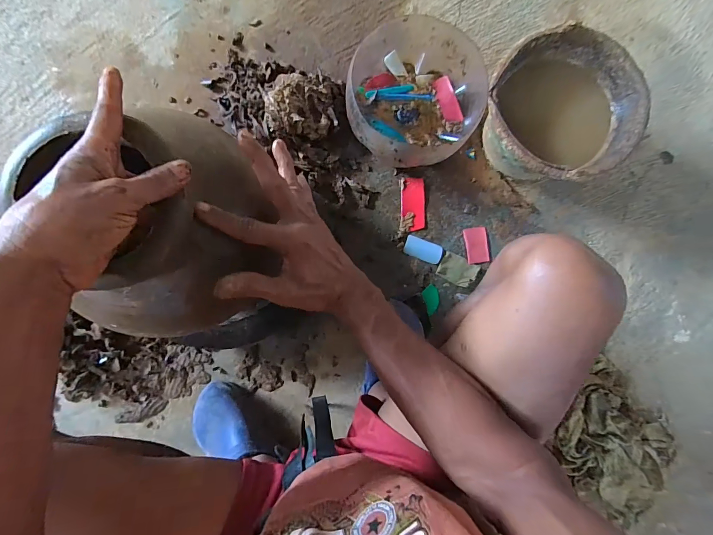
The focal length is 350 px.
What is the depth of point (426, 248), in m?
0.71
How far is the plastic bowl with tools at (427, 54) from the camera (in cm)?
67.5
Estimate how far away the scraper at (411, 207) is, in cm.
72.1
